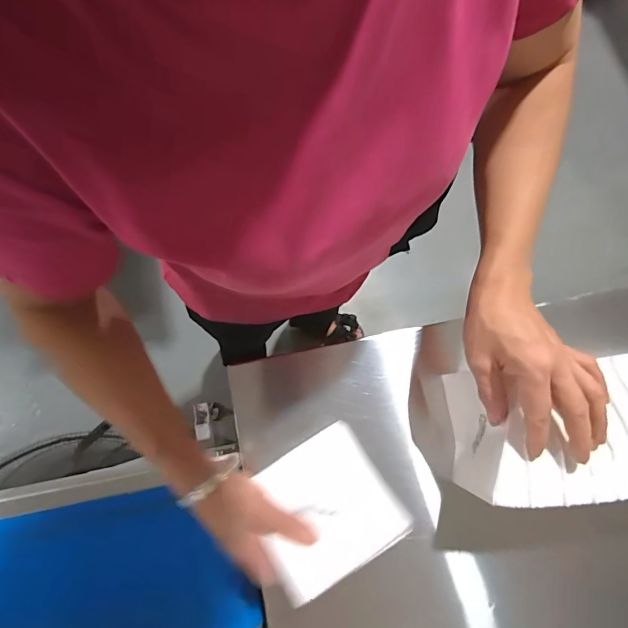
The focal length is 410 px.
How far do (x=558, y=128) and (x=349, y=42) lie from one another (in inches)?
10.40

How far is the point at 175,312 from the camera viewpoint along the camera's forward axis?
4.203 ft

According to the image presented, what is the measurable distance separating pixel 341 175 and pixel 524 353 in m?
0.203

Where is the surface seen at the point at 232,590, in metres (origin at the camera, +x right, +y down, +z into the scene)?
(-0.090, 0.302, 0.441)

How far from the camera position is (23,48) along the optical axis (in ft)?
0.457

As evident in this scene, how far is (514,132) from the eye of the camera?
0.362m

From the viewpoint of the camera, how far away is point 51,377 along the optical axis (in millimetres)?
1333

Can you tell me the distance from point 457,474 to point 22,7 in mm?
474

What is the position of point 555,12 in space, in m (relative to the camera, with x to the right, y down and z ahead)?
(0.163, -0.205, 0.280)

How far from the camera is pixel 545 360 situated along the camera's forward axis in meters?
0.315

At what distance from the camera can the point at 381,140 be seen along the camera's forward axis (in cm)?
22.2

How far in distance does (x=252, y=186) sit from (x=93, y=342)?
234 millimetres

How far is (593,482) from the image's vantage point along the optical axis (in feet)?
1.122

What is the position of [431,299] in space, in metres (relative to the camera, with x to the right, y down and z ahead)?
(0.383, -0.048, 1.340)

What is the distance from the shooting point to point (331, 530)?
37.0cm

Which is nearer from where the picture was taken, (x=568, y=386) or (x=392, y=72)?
(x=392, y=72)

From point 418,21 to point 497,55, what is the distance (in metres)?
0.078

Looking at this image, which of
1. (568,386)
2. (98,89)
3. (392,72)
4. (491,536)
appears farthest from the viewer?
(491,536)

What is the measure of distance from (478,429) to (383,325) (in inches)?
37.84

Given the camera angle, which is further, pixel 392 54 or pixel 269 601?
pixel 269 601

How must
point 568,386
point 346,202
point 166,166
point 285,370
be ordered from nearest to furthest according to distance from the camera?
point 166,166 → point 346,202 → point 568,386 → point 285,370

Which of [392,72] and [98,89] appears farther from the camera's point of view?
[392,72]

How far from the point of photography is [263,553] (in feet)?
1.169
